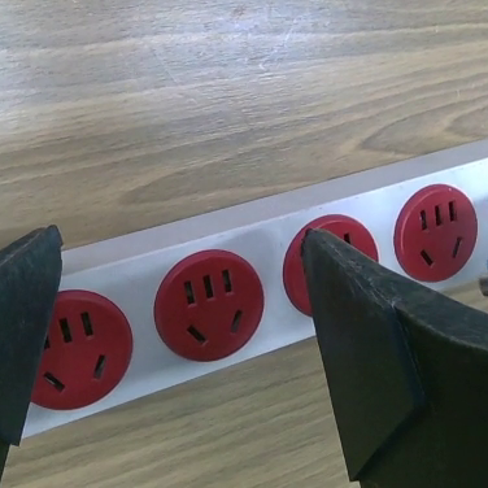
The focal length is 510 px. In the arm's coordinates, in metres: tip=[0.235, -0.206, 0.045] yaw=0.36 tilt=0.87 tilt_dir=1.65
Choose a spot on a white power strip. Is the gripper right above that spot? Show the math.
White power strip: pixel (123, 268)
Going straight down, the gripper lands at: (165, 229)
Gap right in the picture ≈ -0.015 m
Gap up in the picture ≈ -0.009 m
Picture right, in the arm's axes = (cos(yaw), sin(yaw)) = (cos(0.36), sin(0.36)) = (0.936, 0.352)
Picture up, in the arm's axes = (-sin(yaw), cos(yaw)) = (-0.352, 0.936)
Move = gap right × picture right + gap up × picture up = -0.015 × (0.936, 0.352) + (-0.009) × (-0.352, 0.936) = (-0.011, -0.014) m
Goal = tip + move = (0.235, -0.206) + (-0.011, -0.014) = (0.224, -0.220) m
Length of the move = √((-0.011)² + (-0.014)²) = 0.018 m
Lined up (within 0.02 m)? 0.018 < 0.02, so yes
